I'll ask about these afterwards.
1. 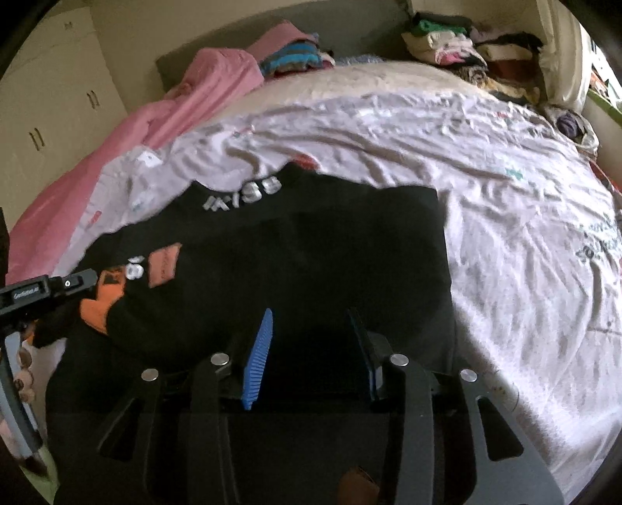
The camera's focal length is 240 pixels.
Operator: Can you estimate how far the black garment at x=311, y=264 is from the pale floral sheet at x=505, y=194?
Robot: 225 mm
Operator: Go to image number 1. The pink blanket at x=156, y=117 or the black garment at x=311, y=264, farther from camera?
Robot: The pink blanket
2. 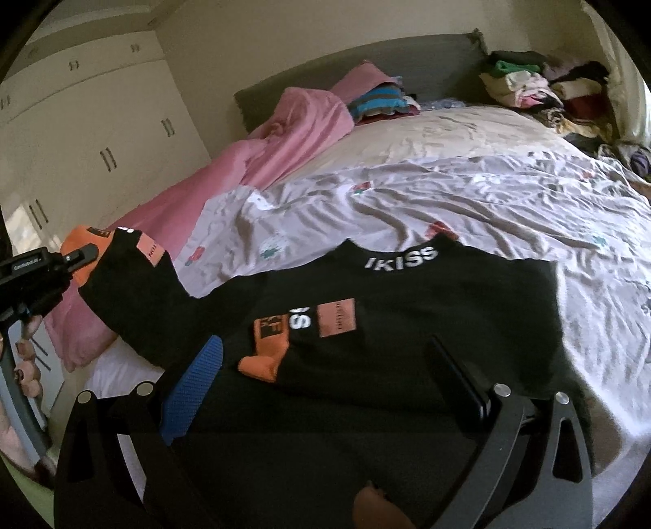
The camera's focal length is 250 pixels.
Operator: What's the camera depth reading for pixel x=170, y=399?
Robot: 65 mm
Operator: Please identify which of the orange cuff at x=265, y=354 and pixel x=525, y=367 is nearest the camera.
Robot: Pixel x=525, y=367
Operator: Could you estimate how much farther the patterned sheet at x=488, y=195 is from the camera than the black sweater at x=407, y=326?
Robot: 133 mm
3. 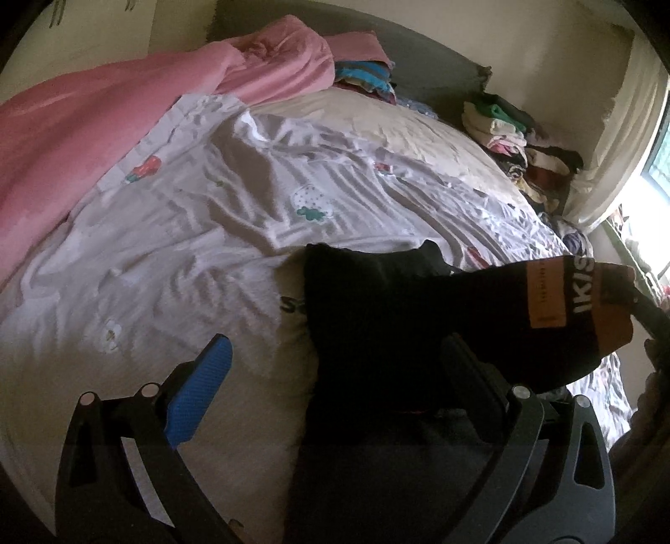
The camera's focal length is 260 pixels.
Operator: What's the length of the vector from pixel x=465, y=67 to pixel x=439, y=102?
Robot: 418 mm
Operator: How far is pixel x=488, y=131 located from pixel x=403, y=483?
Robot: 1830 mm
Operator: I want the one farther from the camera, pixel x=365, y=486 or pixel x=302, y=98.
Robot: Pixel x=302, y=98
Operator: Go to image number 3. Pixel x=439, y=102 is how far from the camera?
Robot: 1534 mm
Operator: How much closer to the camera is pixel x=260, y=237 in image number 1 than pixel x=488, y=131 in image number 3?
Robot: 1097 mm
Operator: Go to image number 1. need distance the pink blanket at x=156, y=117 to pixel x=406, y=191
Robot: 1027 mm
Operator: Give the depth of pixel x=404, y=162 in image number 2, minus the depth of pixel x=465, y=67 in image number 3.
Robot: -777 mm
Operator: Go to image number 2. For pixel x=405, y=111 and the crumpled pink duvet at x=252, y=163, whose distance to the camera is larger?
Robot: Pixel x=405, y=111
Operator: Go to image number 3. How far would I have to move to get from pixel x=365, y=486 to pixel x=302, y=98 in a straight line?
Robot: 1098 mm
